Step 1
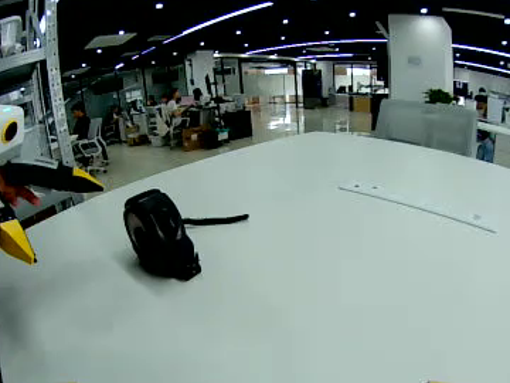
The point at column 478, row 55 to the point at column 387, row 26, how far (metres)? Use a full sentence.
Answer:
The point at column 478, row 55 and the point at column 387, row 26 sit about 2.116 meters from each other.
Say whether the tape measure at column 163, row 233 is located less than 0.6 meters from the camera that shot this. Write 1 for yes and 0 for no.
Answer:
1
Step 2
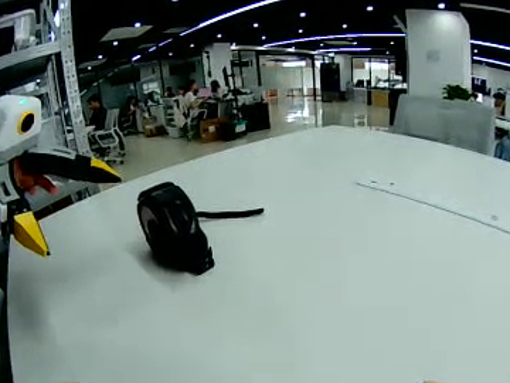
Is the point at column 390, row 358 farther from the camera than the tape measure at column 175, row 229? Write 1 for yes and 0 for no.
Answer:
0
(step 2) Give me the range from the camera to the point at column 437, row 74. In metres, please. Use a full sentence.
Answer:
The scene depth at the point at column 437, row 74 is 4.187 meters.
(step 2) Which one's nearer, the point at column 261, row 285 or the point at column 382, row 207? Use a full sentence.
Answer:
Looking at the point at column 261, row 285 and the point at column 382, row 207, what sits nearer the lens is the point at column 261, row 285.
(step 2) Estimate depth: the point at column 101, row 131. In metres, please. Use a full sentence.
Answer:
Along the camera's viewing axis, the point at column 101, row 131 is 3.854 meters out.
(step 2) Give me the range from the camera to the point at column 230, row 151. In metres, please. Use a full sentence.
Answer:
As far as I can tell, the point at column 230, row 151 is 0.845 meters from the camera.
